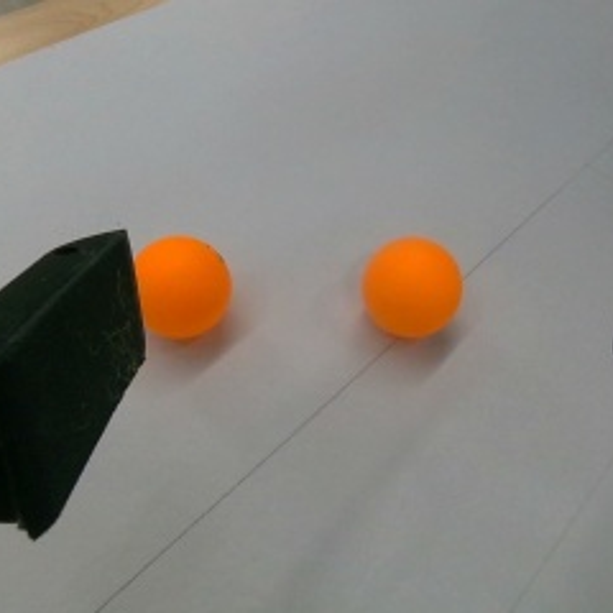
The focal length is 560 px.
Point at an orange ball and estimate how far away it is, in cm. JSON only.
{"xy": [180, 269], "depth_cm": 20.4}
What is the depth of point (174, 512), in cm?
18.6
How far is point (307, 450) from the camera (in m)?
0.202
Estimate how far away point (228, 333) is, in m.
0.230
